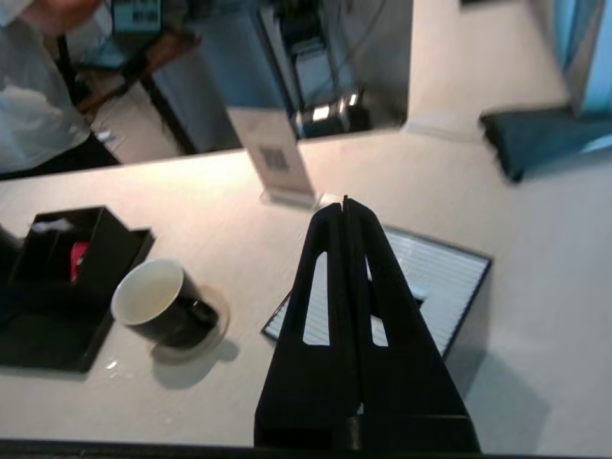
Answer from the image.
The surface at (93,71) and the surface at (101,265) sit about 112 cm from each other.
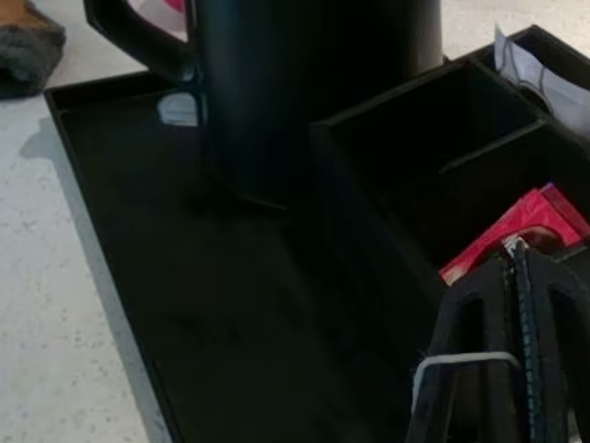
The surface at (563,316) and the surface at (274,44) sit about 33 cm from each other.
